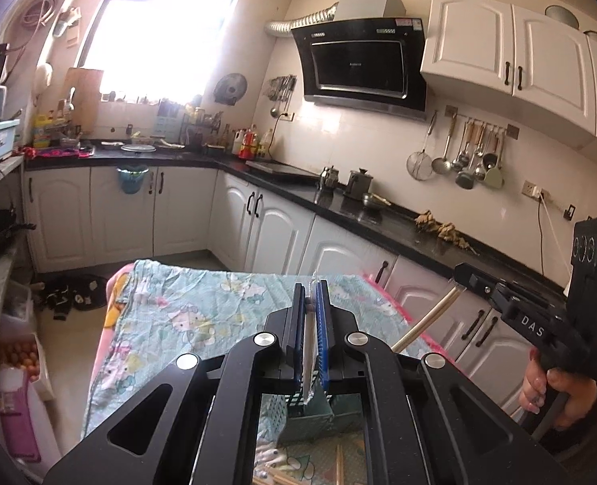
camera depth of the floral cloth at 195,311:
0.50 m
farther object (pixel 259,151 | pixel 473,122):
Pixel 259,151
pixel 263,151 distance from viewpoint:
1.85 m
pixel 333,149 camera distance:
1.57 m
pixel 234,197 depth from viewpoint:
1.43 m
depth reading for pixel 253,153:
1.79 m
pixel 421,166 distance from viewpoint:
1.18 m
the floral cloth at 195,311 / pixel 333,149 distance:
1.40 m
